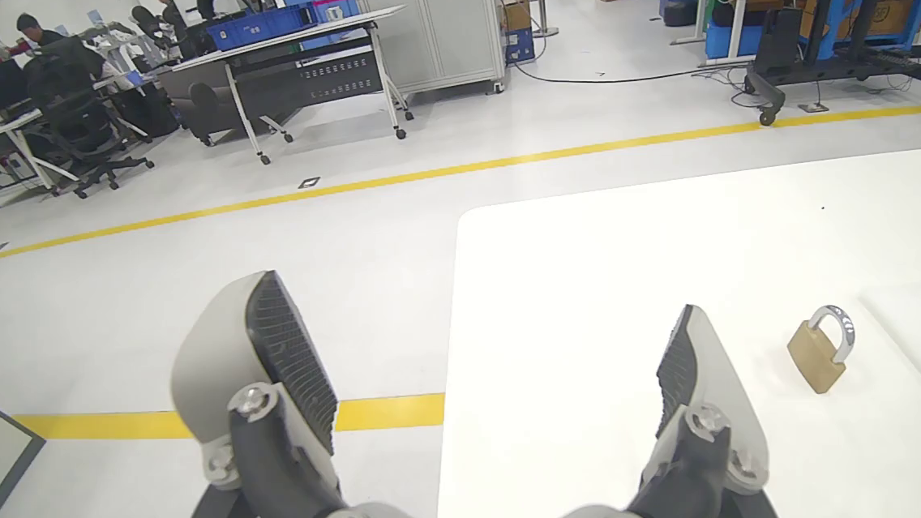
The physical width of the brass padlock comes out to five centimetres.
